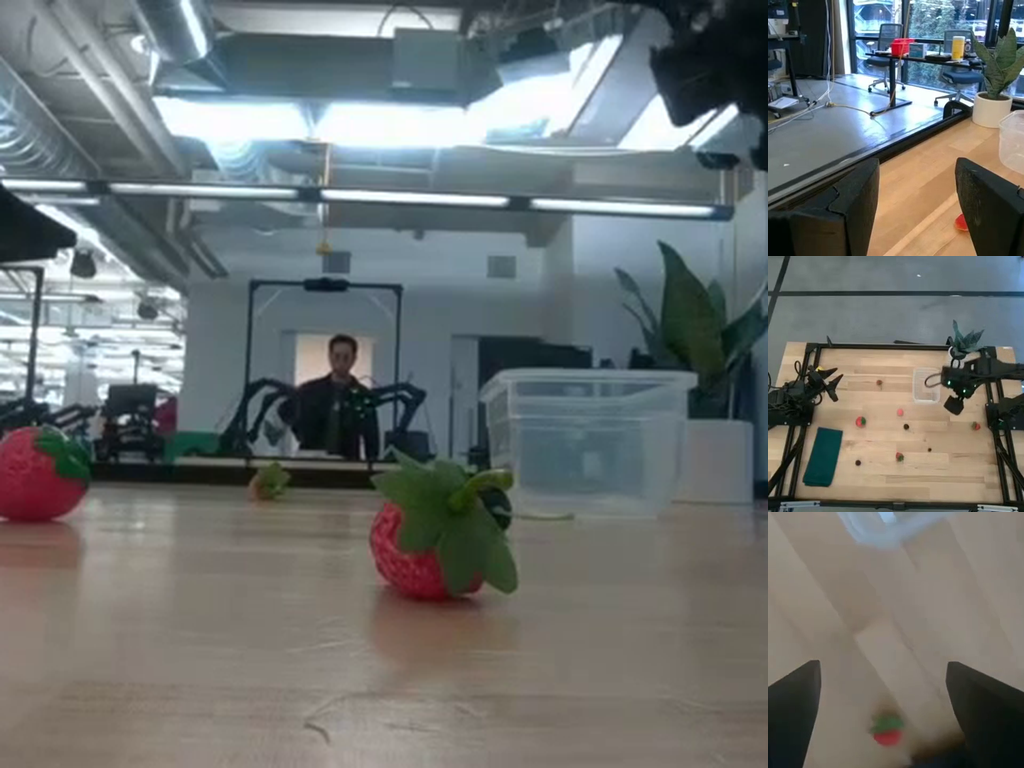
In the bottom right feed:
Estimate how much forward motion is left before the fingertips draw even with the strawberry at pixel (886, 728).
About 5.8 in
